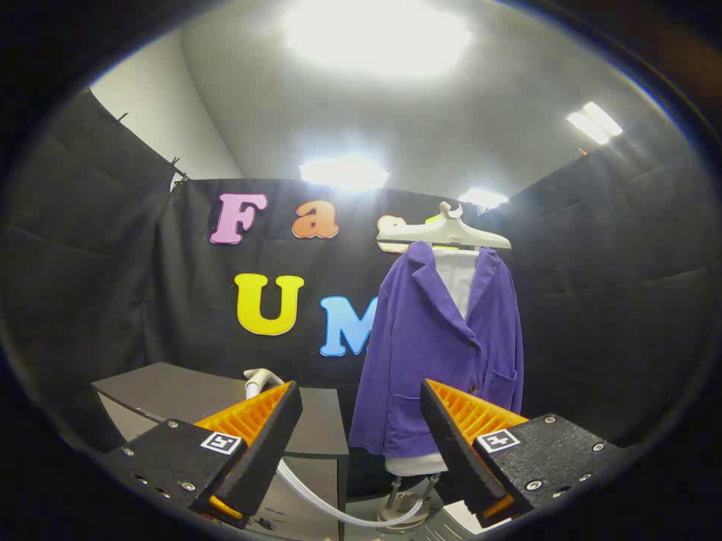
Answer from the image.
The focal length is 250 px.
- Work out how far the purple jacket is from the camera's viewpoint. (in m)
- about 0.497 m
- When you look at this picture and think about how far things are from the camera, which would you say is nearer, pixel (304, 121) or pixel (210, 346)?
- pixel (210, 346)
